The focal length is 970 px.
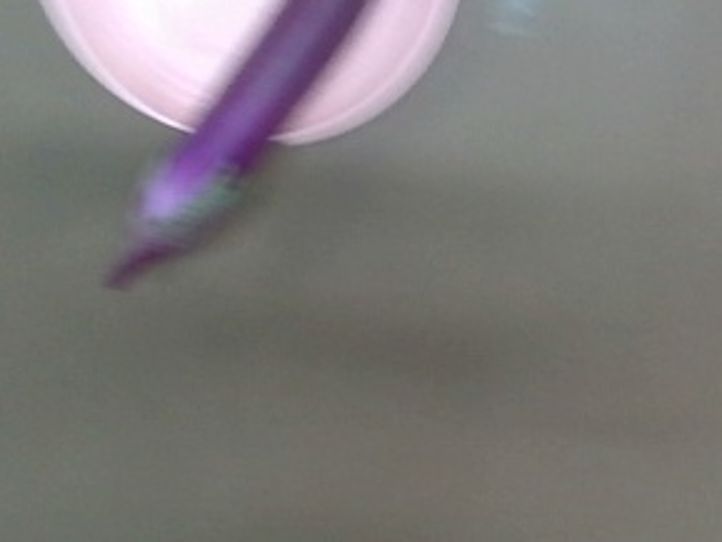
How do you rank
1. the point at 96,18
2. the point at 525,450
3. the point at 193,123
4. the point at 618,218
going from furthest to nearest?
the point at 525,450, the point at 618,218, the point at 96,18, the point at 193,123

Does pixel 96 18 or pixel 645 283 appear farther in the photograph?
pixel 645 283

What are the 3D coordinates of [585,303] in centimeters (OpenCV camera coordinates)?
(12.9, 1.9, 54.4)

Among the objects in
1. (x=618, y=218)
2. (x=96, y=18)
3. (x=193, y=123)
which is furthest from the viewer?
(x=618, y=218)

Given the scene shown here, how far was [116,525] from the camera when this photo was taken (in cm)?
57.9

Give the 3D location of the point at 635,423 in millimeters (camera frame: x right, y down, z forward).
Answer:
(163, 91, 561)

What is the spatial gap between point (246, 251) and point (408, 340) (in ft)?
0.333

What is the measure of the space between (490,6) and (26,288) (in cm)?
28.6

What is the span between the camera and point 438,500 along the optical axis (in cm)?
57.4

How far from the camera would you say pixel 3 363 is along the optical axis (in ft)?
1.826

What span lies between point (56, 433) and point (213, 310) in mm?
109

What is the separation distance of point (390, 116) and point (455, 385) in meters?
0.157

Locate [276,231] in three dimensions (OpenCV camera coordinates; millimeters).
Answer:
(-43, -22, 537)

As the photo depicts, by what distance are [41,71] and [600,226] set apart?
11.97 inches

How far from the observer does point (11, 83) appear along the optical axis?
1.707 feet

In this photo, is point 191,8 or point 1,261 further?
point 1,261

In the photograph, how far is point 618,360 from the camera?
551 mm

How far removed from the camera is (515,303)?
0.544 m

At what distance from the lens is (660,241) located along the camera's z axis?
0.534m

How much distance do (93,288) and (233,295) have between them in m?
0.072

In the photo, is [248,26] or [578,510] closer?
[248,26]

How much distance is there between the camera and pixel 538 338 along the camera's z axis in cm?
54.9

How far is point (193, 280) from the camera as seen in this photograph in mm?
544
